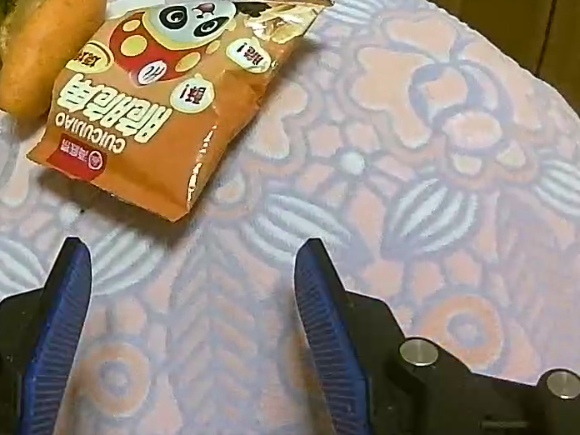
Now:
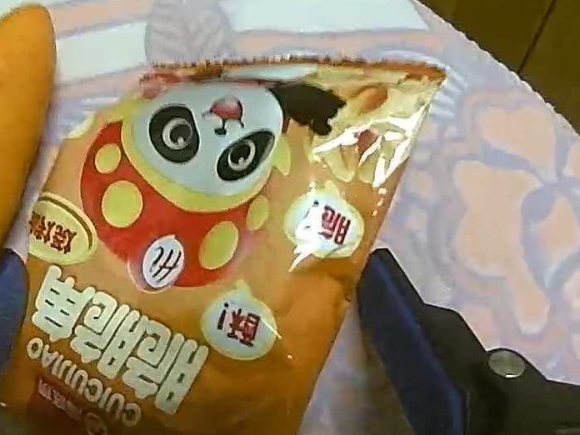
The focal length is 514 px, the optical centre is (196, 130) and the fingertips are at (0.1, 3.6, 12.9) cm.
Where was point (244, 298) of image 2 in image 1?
[198, 80]
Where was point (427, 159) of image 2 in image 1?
[339, 46]
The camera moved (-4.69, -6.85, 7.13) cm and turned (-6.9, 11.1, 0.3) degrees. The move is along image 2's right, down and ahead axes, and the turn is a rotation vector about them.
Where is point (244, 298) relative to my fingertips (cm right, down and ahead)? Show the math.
In image 1: (198, 80)
Lens distortion: small
Without the rotation = (198, 80) rotated by (6.9, -11.1, -0.3) degrees = (96, 15)
Shift in y = 15 - 298 = -283 px
Pixels from centre = 15 - 130 = -115 px
Depth = (focal length · move down - pixels from centre · move ahead) / shift = (514 · (-6.85) - (-115) · 7.13) / (-283) = (-3520.9 - (-819.95)) / (-283) = -2700.95 / (-283) = 9.5 cm
Right of the camera = (x - centre x) · depth / focal length = (244 - 196) · 9.5 / 514 = 0.9 cm
Down from the camera = (y - centre y) · depth / focal length = (298 - 130) · 9.5 / 514 = 3.1 cm
Offset = (right, down, depth) - fingertips = (0.9, 3.1, 9.5) - (0.1, 3.6, 12.9) = (0.8, -0.5, -3.4) cm
Would the fingertips close on that exact spot? maybe
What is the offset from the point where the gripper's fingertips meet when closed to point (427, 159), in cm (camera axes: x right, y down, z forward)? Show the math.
In image 1: (339, 46)
Lens distortion: large, but it has little effect on this depth
Without the rotation = (339, 46) rotated by (6.9, -11.1, -0.3) degrees = (238, -16)
Shift in x = 238 - 427 = -189 px
Pixels from centre = 238 - 196 = 42 px
Depth = (focal length · move right - pixels from centre · move ahead) / shift = (514 · (-4.69) - 42 · 7.13) / (-189) = (-2410.66 - 299.46) / (-189) = -2710.12 / (-189) = 14.3 cm
Right of the camera ≈ 6.9 cm
Down from the camera ≈ 0.9 cm
Offset = (right, down, depth) - fingertips = (6.9, 0.9, 14.3) - (0.1, 3.6, 12.9) = (6.8, -2.7, 1.4) cm
Would the fingertips close on that exact spot? no
